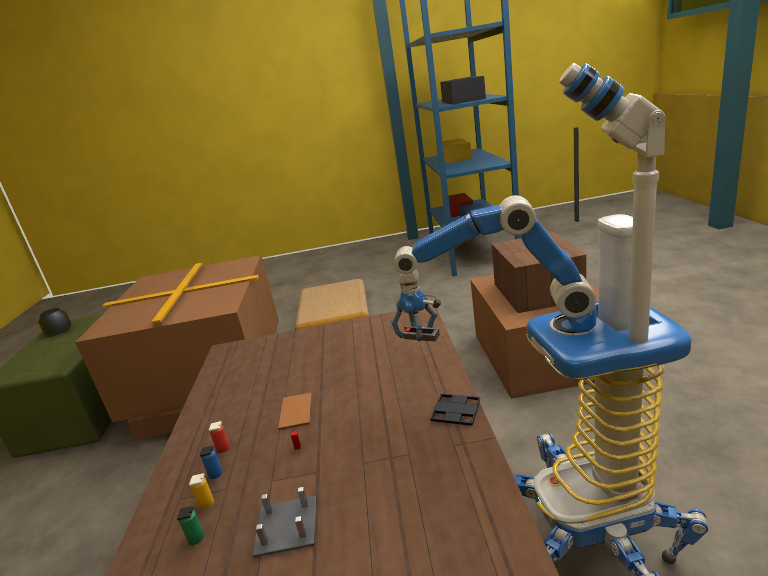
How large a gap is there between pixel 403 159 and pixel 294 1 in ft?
6.35

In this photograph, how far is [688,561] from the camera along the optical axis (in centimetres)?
182.5

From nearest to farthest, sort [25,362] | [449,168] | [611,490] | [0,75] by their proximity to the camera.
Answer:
[611,490], [25,362], [449,168], [0,75]

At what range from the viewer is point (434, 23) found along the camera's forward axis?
5.29 meters

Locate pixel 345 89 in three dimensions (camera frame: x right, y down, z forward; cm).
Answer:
(-42.3, -217.9, 545.8)

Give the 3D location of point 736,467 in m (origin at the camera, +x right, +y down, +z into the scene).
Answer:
(1.538, 0.783, 2.168)

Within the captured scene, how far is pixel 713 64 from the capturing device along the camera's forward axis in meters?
4.87

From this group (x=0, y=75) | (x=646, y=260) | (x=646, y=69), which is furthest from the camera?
(x=646, y=69)

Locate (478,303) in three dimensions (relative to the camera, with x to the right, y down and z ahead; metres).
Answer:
(0.618, 0.101, 3.251)

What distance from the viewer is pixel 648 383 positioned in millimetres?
1668

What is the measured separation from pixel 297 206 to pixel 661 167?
4339mm

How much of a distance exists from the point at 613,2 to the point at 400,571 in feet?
20.18

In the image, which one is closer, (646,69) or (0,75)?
(0,75)

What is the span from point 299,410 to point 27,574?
1633 mm

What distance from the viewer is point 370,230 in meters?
6.09

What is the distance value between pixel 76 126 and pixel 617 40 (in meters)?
5.99

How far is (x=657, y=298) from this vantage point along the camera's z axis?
3.63 m

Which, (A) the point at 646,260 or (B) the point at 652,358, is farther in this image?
(B) the point at 652,358

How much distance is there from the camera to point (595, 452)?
1847mm

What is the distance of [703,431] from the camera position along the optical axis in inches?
94.02

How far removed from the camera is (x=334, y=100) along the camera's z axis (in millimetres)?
5490

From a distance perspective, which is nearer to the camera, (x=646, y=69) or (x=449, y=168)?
(x=449, y=168)

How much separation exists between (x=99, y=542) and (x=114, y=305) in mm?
1419
